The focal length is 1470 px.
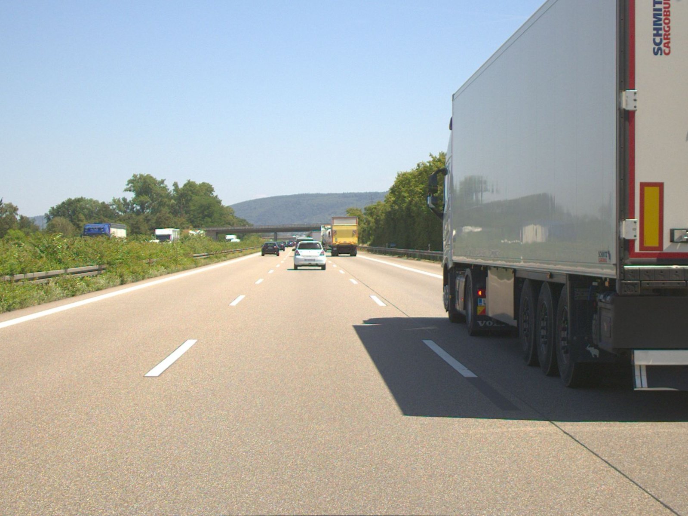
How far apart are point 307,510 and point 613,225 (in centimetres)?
528

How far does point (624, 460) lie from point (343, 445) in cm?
205

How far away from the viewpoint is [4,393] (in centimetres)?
1444

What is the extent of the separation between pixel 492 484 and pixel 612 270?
155 inches

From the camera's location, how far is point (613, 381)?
13.6 m

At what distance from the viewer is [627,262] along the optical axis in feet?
36.1

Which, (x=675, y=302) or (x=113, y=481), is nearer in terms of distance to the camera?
(x=113, y=481)

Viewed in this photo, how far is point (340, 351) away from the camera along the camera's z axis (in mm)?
19905

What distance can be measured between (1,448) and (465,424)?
3.81 m

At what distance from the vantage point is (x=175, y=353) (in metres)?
19.6

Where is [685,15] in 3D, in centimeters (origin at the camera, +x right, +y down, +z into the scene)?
(256, -181, 1107)

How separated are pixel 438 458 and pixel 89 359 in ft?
29.5

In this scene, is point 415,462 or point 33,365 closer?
point 415,462

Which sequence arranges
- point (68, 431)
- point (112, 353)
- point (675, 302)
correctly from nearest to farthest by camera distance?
point (675, 302) < point (68, 431) < point (112, 353)

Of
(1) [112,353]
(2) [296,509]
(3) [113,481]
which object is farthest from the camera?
(1) [112,353]

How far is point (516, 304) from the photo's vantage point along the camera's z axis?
19506 millimetres

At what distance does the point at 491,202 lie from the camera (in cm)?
2172

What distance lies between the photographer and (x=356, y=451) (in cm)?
1052

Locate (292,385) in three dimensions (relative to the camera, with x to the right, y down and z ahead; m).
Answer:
(-0.54, 1.31, 15.33)

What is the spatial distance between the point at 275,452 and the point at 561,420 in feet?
10.1

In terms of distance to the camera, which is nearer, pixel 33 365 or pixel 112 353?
pixel 33 365

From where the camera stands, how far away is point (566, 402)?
13823mm

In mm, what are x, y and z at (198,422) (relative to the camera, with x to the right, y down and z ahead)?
(-1211, 1357, 12246)
